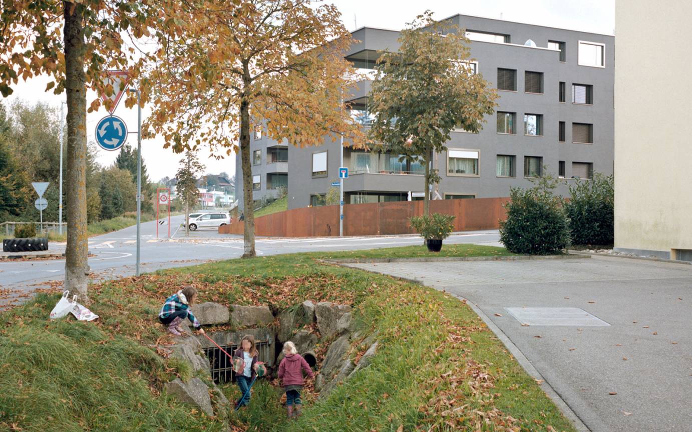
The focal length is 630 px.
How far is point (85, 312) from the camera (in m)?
7.559
